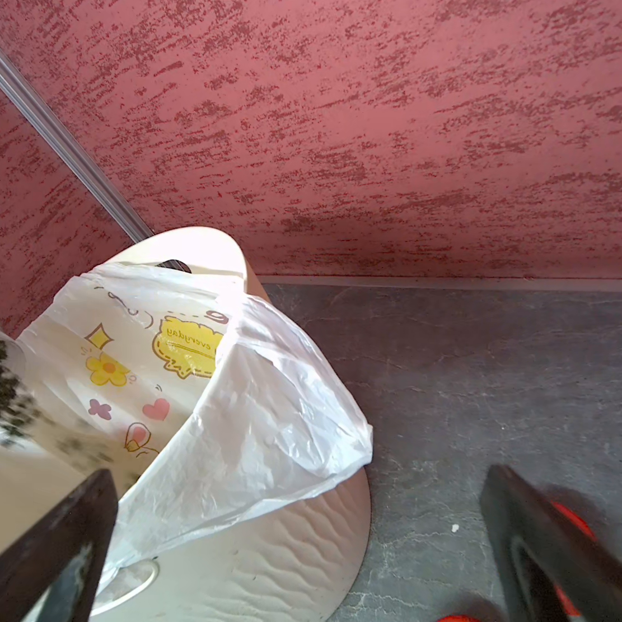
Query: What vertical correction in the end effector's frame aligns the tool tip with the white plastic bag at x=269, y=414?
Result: 5.9 centimetres down
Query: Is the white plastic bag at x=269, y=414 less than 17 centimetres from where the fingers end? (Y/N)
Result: Y
